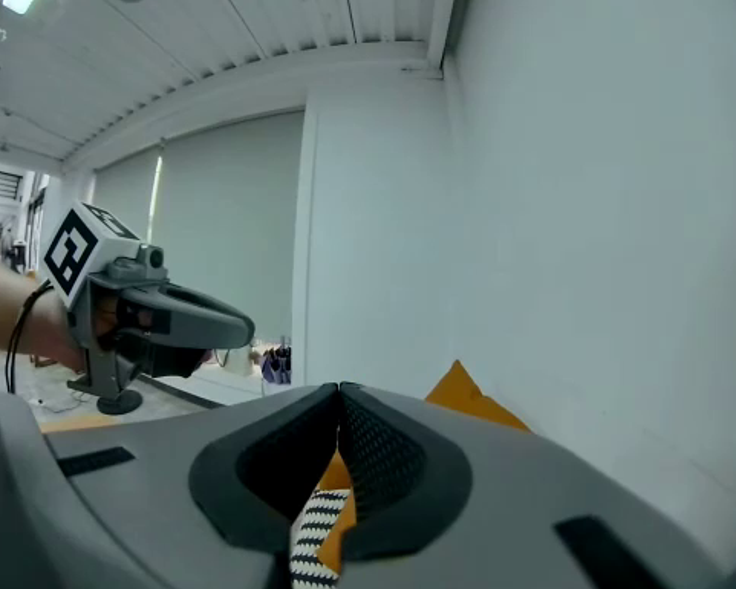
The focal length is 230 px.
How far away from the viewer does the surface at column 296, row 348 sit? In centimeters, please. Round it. About 151 centimeters.
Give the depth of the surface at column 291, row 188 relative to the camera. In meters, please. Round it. About 1.65 meters.
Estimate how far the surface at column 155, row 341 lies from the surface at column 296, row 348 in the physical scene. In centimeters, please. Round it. About 146 centimeters.
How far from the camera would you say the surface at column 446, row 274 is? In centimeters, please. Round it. About 145 centimeters.
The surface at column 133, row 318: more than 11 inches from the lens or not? No.
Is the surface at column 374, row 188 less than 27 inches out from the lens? No.
